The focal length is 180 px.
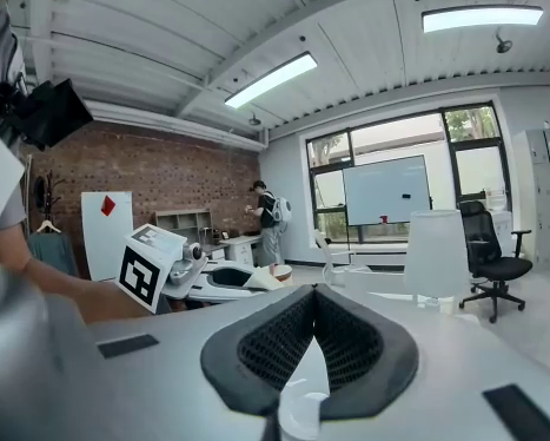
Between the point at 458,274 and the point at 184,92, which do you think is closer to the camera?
the point at 458,274

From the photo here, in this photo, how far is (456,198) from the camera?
1.852 metres

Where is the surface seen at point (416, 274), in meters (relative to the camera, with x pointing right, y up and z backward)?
(0.308, -0.132, -0.312)

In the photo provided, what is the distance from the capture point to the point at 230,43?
132.0 centimetres

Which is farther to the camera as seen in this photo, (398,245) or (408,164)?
(398,245)

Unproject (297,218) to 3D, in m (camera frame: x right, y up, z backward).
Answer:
(0.449, 0.032, -3.572)

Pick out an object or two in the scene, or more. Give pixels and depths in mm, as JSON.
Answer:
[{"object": "whiteboard", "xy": [385, 191], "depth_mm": 2103}]

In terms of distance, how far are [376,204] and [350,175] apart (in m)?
0.592

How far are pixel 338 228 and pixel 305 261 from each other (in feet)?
3.117

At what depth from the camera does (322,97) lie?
7.745 feet

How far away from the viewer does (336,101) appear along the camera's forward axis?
247.0 centimetres

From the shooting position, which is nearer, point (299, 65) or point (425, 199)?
point (299, 65)

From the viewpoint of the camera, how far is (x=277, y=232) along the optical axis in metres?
3.272

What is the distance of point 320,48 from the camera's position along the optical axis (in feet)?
4.487

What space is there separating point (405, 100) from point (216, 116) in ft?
10.687

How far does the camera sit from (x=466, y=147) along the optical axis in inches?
62.94

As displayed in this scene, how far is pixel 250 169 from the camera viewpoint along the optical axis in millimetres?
3803

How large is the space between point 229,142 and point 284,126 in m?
1.167
